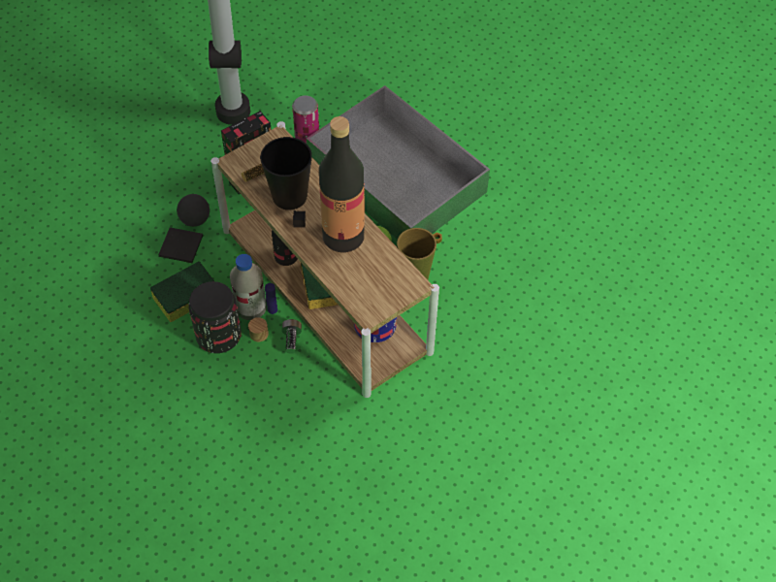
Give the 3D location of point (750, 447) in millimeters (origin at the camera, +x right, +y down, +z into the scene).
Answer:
(661, 286, 2154)

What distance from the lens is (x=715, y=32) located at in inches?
108.21

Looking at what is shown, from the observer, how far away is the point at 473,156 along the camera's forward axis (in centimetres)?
243.3

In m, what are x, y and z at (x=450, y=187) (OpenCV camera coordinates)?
(0.131, -0.217, 2.480)

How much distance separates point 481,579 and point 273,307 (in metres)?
0.657

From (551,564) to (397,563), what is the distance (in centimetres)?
26.5

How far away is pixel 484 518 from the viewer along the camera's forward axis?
207.2cm

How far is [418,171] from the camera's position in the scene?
2503 millimetres

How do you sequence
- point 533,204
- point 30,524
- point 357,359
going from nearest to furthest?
point 30,524 < point 357,359 < point 533,204

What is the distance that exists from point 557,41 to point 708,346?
85.2 centimetres

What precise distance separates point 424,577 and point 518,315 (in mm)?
565

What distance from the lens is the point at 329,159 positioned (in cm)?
194.2

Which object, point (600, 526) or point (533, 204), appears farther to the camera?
point (533, 204)

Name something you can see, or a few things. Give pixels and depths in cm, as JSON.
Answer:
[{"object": "can", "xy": [305, 116], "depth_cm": 242.5}]

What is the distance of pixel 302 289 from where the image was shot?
91.23 inches

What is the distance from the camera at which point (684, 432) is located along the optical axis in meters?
2.170

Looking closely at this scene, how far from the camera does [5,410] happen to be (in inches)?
85.81

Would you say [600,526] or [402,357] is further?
[402,357]
